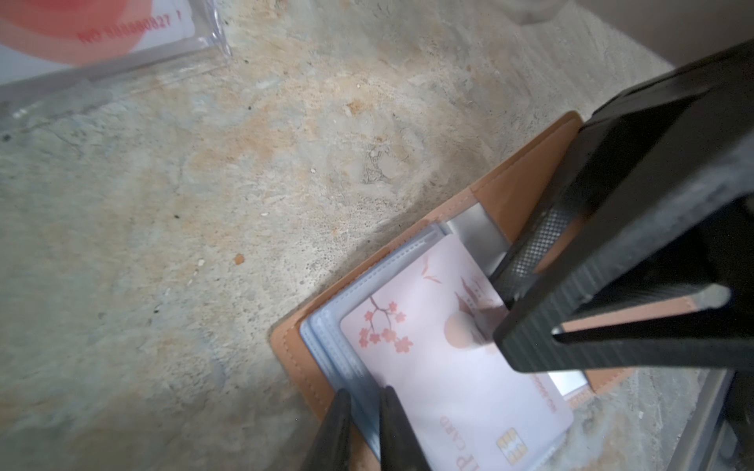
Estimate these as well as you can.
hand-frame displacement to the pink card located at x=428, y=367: 0.022 meters to the right, 0.010 meters up, 0.004 meters forward
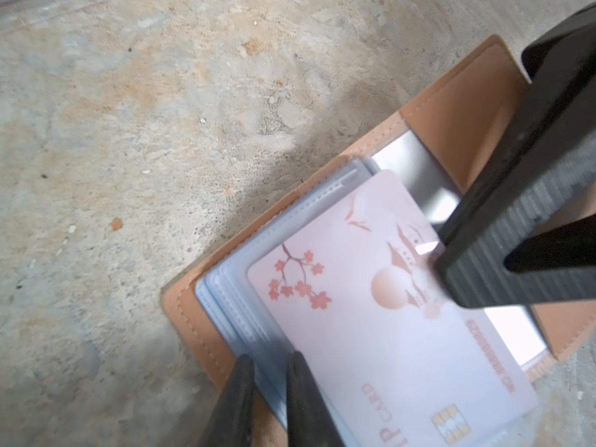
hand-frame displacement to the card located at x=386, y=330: 0.035 meters to the right, 0.014 meters up, 0.001 meters back
